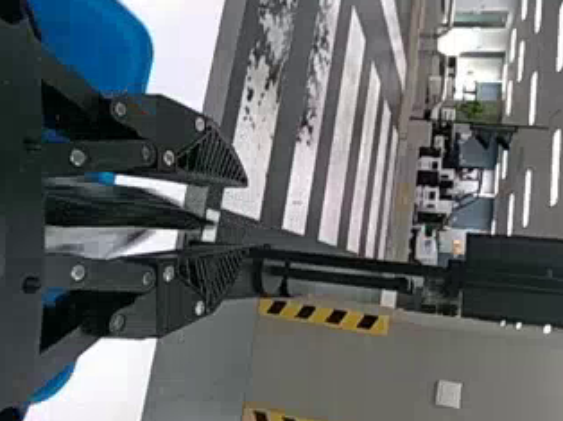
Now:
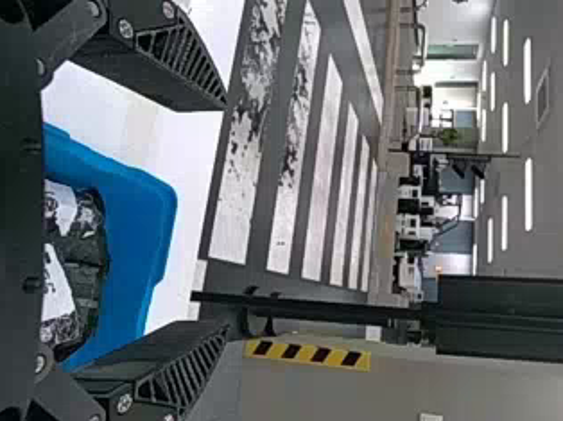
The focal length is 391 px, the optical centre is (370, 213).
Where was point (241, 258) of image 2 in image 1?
[255, 214]
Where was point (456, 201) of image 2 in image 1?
[476, 176]
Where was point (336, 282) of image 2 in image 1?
[352, 248]
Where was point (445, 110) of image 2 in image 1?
[469, 81]
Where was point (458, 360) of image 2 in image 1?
[480, 328]
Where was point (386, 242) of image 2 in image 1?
[404, 214]
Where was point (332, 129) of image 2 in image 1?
[354, 88]
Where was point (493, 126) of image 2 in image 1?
[520, 97]
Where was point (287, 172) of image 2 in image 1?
[306, 128]
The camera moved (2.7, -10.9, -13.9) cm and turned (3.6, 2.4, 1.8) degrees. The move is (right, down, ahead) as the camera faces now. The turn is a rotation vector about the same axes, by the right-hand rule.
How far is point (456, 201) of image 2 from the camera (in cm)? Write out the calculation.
Match in image 1: (476, 176)
Lens distortion: small
With the camera's turn undone = (476, 176) rotated by (-3.6, -2.4, -1.8) degrees = (457, 198)
Parallax in y = 198 - 201 = -3 px, too small to triangulate
Depth by eye ~ 1051.7 cm
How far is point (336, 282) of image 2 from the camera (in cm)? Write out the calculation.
Match in image 1: (352, 248)
Lens distortion: small
With the camera's turn undone = (352, 248) rotated by (-3.6, -2.4, -1.8) degrees = (337, 274)
Parallax in y = 274 - 282 = -8 px, too small to triangulate
Depth by eye ~ 454.1 cm
